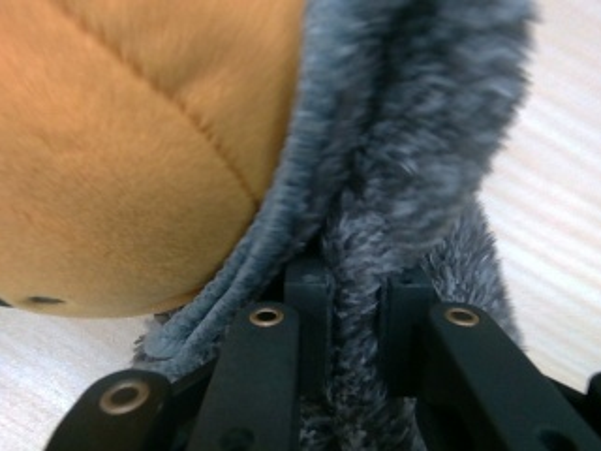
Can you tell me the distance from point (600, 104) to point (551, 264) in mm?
86

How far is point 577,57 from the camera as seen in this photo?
188 millimetres

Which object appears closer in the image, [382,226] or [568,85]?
[382,226]

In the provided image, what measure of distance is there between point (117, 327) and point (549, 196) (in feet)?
0.54

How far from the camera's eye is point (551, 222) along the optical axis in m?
0.16

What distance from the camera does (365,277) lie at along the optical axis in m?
0.08

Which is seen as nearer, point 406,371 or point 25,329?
point 406,371

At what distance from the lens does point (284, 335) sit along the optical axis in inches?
2.54

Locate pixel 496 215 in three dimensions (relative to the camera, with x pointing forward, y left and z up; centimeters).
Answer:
(15.4, -7.5, 0.4)

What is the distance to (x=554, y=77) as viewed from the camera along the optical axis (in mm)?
182

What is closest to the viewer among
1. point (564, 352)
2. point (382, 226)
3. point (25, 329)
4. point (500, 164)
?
point (382, 226)

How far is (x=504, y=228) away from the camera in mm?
152

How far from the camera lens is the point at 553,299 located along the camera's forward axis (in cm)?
14.6

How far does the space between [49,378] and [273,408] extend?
0.319 feet

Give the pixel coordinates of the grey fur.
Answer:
(397,188)

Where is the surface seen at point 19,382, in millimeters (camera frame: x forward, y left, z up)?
(114, 78, -44)

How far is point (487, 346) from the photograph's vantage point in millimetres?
61
